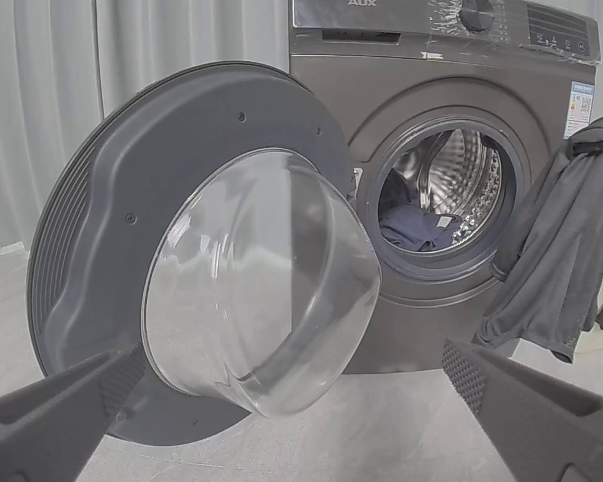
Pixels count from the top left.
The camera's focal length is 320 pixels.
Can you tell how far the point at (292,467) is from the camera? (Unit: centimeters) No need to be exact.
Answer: 59 centimeters
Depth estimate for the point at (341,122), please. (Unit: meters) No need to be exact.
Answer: 0.49 meters
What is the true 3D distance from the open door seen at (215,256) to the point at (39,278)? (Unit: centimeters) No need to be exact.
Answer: 14 centimeters
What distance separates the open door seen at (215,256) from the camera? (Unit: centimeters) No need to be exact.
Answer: 25 centimeters
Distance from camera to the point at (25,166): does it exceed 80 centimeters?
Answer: yep
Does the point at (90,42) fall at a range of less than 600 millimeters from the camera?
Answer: nope
